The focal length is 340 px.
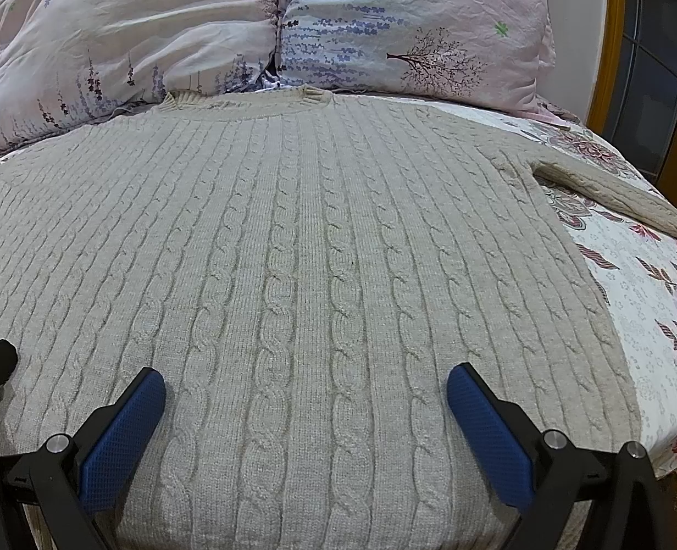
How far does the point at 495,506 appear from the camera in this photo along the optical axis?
0.070 m

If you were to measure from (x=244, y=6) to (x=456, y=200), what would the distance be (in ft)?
1.228

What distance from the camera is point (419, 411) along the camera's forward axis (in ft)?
0.303

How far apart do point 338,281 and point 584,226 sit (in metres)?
0.197

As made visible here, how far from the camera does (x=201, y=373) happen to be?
0.095m

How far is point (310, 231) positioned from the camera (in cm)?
15.0

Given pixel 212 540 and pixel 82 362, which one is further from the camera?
pixel 82 362

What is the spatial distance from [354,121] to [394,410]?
9.37 inches

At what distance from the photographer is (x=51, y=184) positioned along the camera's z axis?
18.0cm

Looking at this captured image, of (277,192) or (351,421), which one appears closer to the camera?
(351,421)

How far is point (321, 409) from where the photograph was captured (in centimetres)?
9.1

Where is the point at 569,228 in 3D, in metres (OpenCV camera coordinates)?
(0.158, -0.031, 0.189)

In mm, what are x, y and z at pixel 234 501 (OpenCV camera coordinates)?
(-25, 58, 69)

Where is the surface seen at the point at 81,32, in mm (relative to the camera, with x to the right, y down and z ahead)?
(-322, -318, 251)

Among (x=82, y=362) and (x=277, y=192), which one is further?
(x=277, y=192)

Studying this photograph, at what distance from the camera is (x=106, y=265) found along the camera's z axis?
0.124 m

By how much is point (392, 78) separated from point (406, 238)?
355 millimetres

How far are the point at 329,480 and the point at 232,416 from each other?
33 mm

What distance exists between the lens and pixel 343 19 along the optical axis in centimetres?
34.2

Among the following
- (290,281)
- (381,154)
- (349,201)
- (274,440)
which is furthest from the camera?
(381,154)

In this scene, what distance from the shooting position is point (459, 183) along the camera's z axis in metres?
0.195

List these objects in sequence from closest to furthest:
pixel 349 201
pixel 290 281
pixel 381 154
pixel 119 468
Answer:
pixel 119 468
pixel 290 281
pixel 349 201
pixel 381 154

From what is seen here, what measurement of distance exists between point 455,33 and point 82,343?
511 mm
